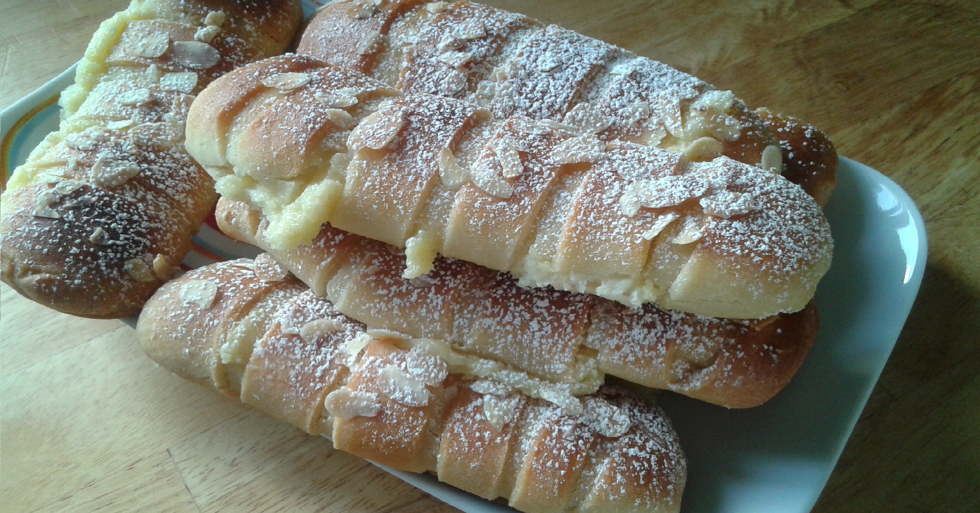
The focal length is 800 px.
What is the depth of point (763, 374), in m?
0.212
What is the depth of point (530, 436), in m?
0.212
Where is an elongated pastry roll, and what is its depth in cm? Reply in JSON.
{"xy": [507, 193], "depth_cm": 19.9}
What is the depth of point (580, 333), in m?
0.216
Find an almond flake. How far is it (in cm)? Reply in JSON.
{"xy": [728, 204], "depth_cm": 19.4}
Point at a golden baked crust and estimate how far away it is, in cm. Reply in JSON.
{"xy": [544, 321], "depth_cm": 21.7}
